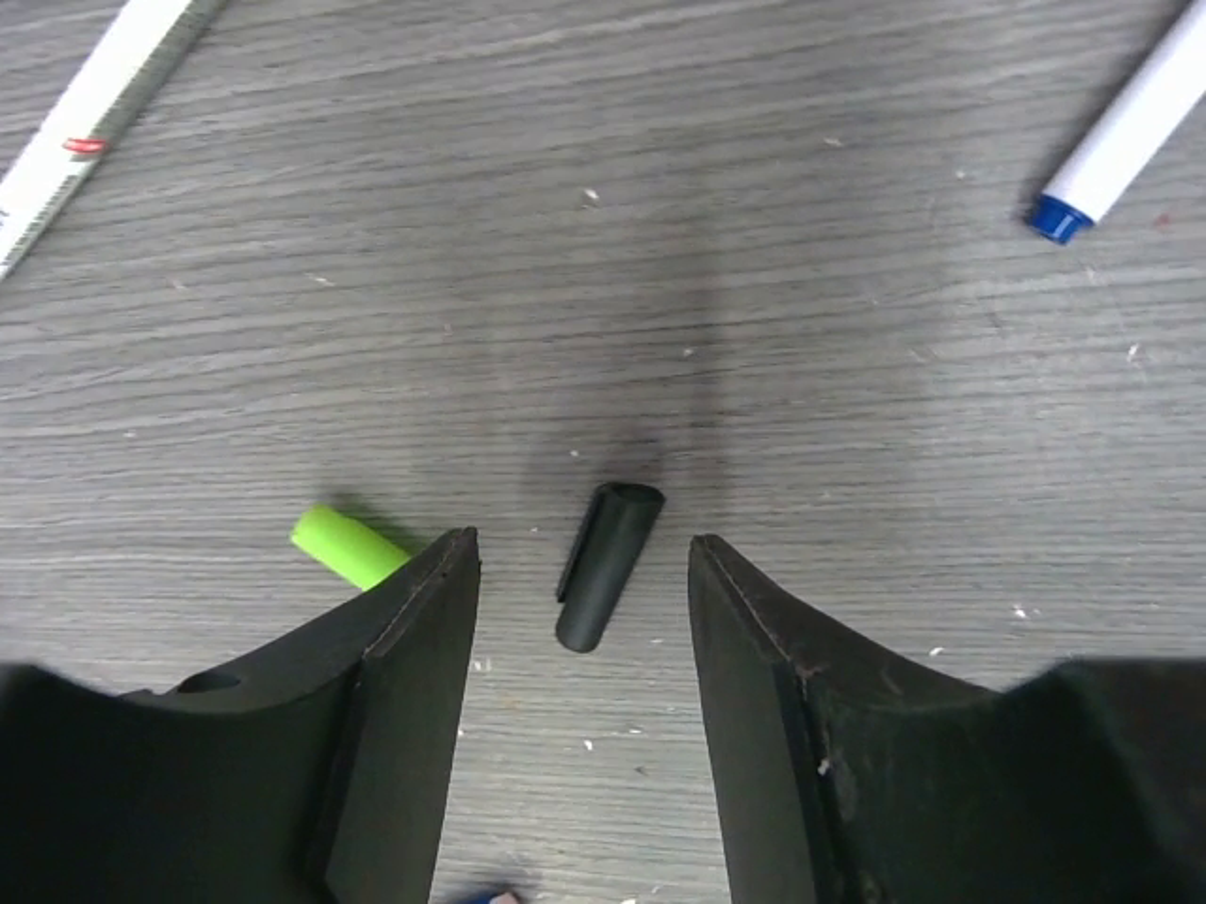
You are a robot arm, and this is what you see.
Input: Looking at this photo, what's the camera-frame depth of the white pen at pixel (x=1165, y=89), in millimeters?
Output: Somewhere near 115mm.
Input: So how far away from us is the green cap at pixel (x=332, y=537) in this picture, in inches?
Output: Close to 7in.
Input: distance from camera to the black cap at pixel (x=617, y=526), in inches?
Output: It's 6in away.
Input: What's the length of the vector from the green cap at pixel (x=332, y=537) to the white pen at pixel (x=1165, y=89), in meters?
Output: My estimate is 0.17m.
